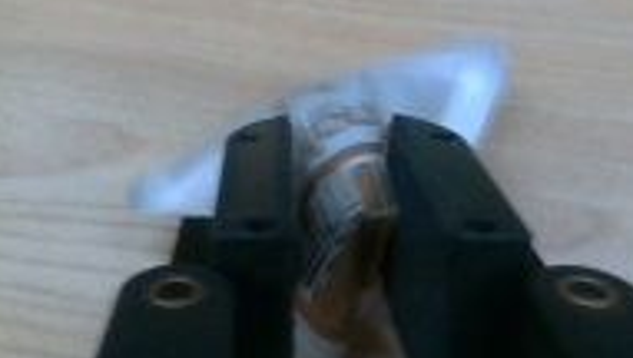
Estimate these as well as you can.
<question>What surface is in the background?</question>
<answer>It is a light wooden surface with visible grain.</answer>
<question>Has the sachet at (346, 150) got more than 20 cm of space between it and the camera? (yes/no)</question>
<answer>No.</answer>
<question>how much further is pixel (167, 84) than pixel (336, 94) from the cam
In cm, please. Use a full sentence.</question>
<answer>Subtracting the depth of pixel (336, 94) from that of pixel (167, 84) gives 2.4 cm.</answer>
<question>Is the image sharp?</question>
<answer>No, it's rather blurry.</answer>
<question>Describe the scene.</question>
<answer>Two black gripper fingers are closed around a shiny, crinkled packet with whitish and brown areas. A pale, translucent-looking part of it fans out beyond the fingers. Light wood grain fills the background.</answer>
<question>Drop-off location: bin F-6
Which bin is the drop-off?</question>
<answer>Bin F-6</answer>
